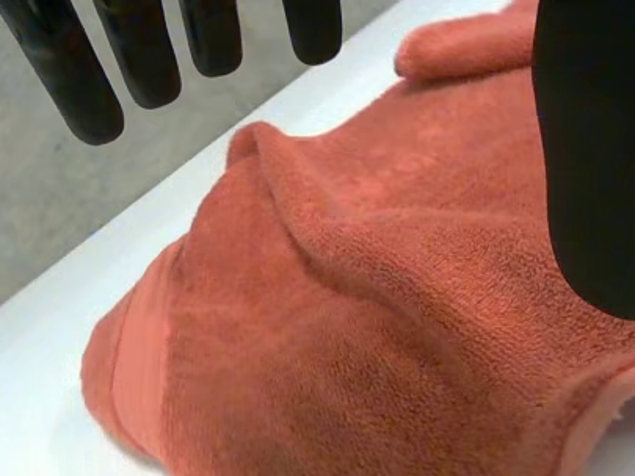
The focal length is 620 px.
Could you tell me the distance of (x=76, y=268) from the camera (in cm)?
62.4

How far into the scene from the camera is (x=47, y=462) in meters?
0.332

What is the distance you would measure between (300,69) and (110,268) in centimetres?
36.5

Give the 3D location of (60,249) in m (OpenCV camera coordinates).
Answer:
(-0.293, 0.013, 0.697)

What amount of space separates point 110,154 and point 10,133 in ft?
0.345

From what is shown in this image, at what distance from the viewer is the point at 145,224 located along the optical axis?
2.013 ft

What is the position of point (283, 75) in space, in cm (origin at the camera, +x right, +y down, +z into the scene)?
(-4.3, -20.3, 76.6)

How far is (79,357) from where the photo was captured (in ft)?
1.399

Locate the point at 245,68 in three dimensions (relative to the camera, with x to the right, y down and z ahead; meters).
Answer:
(-0.088, -0.207, 0.744)

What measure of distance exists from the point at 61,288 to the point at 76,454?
0.994 feet

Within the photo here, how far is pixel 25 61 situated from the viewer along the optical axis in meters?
0.642

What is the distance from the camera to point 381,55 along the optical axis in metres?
0.628

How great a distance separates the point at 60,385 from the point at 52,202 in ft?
1.099

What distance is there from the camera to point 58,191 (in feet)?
2.243

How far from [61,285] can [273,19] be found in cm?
39.7

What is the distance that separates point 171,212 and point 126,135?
162 mm

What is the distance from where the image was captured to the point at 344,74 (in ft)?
2.147

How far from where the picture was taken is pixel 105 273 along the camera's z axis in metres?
0.551
